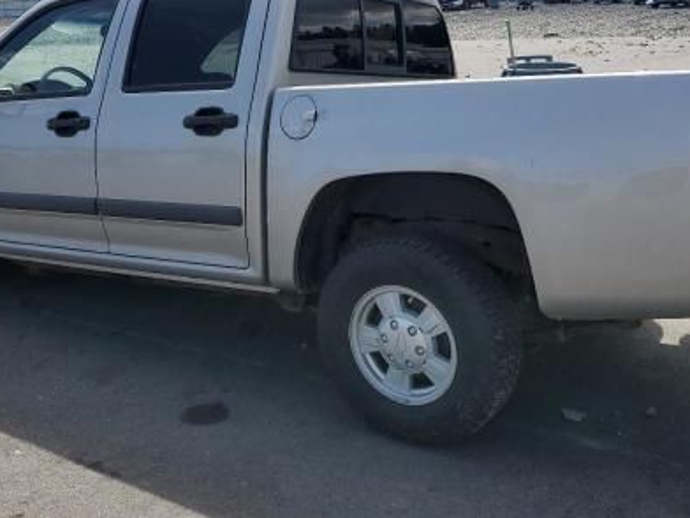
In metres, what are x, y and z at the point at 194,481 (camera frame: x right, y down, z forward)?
(-0.56, 0.83, 3.55)

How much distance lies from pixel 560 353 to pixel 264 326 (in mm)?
1573

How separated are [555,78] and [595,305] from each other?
32.4 inches

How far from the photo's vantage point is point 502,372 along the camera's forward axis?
3.56 m

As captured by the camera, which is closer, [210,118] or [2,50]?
[210,118]

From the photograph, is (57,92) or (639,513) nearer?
(639,513)

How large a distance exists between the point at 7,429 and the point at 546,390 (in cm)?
235

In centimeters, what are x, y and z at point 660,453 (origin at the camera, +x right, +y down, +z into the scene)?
(121, 74, 370)

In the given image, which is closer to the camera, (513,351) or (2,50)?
(513,351)

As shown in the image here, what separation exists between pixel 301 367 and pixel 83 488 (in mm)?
1386

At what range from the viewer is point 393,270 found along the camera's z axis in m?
3.66

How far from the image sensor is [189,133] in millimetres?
4132

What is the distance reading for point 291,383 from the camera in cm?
444

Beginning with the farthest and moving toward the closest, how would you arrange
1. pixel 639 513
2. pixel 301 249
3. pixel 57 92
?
1. pixel 57 92
2. pixel 301 249
3. pixel 639 513

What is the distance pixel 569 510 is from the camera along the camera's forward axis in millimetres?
3314

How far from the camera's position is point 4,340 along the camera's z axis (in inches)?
197

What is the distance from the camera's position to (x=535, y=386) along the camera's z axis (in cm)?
435

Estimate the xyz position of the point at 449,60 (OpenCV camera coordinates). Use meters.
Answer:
(0.62, -1.17, 5.50)

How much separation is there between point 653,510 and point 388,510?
2.97 ft

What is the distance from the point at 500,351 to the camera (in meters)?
3.54

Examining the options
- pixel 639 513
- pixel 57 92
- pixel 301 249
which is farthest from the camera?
pixel 57 92

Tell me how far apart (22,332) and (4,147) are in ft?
3.34

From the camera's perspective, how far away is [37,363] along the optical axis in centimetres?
471
